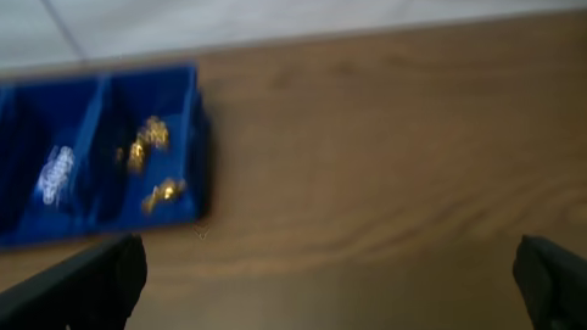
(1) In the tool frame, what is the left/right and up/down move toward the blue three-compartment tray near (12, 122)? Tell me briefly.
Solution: It's 33.2 cm left and 12.4 cm down.
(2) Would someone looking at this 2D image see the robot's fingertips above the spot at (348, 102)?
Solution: No.
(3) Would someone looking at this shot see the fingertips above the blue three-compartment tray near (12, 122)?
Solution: No.
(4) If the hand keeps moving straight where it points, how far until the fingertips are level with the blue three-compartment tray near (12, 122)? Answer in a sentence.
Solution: In the pointing direction, the distance still to close between the jaws and the blue three-compartment tray near (12, 122) is 27.1 cm.
